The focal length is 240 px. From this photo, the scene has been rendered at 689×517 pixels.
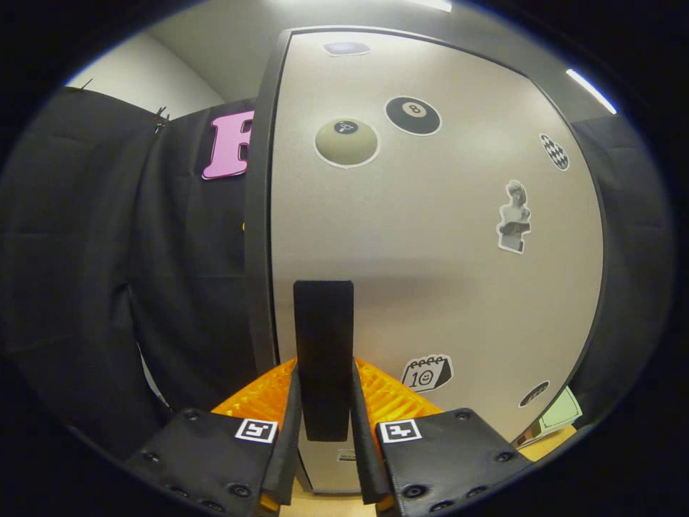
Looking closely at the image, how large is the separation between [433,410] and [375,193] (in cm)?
13.9

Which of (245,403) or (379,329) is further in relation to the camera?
(379,329)

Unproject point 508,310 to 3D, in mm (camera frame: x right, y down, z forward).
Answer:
(130, 45, 142)

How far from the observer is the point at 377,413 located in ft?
0.24

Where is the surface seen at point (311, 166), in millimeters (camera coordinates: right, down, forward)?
(-20, -69, 138)

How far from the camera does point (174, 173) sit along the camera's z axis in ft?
2.31

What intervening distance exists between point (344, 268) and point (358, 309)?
3.1cm

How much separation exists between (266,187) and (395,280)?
0.11m

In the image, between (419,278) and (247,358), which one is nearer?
(419,278)

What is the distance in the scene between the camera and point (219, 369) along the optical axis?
26.13 inches

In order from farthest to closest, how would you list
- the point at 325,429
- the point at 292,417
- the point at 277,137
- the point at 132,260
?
the point at 132,260
the point at 277,137
the point at 325,429
the point at 292,417

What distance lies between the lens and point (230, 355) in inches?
26.39

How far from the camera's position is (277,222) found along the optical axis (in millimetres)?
138

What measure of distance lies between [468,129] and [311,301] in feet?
0.62

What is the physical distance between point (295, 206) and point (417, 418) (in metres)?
0.14

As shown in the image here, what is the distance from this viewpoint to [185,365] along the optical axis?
63.9 centimetres

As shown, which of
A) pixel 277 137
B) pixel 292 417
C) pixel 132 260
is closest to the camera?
pixel 292 417

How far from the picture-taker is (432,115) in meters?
0.14

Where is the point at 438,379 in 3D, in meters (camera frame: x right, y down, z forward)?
(0.075, 0.104, 0.143)

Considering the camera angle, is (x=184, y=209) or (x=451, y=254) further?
(x=184, y=209)

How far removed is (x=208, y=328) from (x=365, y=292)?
0.76 meters

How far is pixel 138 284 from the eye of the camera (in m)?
0.62

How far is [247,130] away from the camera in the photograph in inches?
30.69
